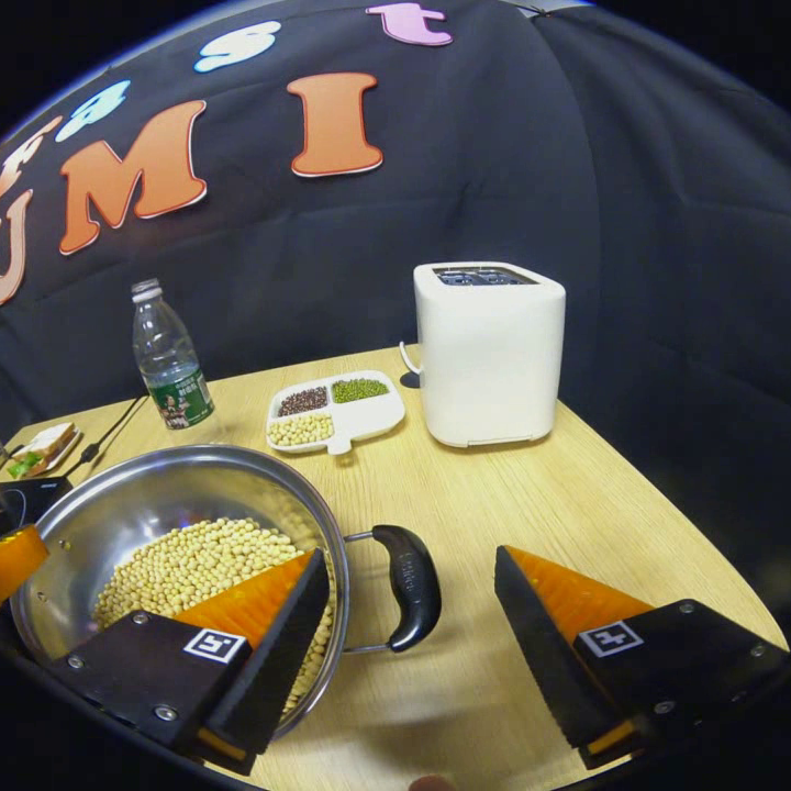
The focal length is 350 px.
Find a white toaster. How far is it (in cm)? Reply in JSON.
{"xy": [488, 303], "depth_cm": 24.8}
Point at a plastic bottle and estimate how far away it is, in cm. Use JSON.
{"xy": [166, 358], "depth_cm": 26.9}
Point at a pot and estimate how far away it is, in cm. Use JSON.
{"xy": [176, 487], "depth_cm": 23.0}
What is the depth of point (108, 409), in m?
0.490
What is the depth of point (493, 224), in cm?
56.2
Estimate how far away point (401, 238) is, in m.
0.557
